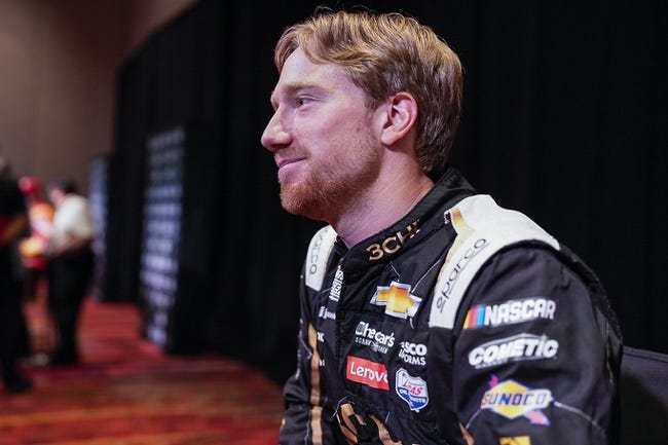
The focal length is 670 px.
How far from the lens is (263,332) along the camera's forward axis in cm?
476

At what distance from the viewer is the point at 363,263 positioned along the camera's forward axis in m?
1.11

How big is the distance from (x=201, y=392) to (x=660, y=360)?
3.58 meters

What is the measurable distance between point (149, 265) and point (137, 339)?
67cm

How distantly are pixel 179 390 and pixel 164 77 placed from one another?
4.27 metres

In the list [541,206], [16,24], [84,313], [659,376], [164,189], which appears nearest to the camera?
[659,376]

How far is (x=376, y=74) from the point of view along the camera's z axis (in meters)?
1.12

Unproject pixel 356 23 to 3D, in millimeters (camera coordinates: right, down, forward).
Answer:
(39, -349, 1167)

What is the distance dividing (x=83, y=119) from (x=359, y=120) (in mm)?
9471

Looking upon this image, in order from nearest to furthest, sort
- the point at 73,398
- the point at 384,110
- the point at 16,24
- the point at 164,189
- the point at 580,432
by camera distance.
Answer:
the point at 580,432 < the point at 384,110 < the point at 73,398 < the point at 164,189 < the point at 16,24

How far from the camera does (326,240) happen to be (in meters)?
1.33

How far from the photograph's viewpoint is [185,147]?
204 inches

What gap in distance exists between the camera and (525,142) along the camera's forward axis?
2465 millimetres

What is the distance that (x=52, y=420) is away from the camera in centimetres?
345

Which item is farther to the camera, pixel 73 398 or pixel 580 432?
pixel 73 398

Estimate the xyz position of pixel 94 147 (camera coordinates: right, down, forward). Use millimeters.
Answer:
(-3528, -1103, 9805)

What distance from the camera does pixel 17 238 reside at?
399 centimetres

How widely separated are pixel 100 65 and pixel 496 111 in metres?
8.56

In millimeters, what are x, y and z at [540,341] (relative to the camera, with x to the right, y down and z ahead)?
(241, 140, 781)

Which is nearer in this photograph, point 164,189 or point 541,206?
point 541,206

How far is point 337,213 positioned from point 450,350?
0.39 m

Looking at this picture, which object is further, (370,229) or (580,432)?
(370,229)

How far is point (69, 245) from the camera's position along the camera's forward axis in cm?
466
